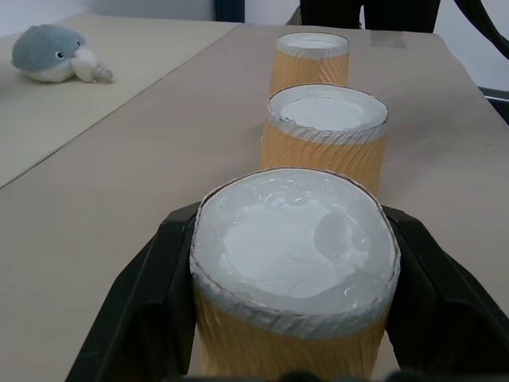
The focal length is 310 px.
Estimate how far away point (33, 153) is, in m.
0.27
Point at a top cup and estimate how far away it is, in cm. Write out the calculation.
Location: (308, 57)
Opposite edges: (273, 64), (347, 64)
Span in pixels = 347 - 273 = 74 px
Physical span ≈ 5.5 cm
Distance from the camera = focal length · physical span / span in pixels = 310 · 5.5 / 74 = 23.0 cm
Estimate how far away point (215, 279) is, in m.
0.06
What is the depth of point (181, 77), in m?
0.42
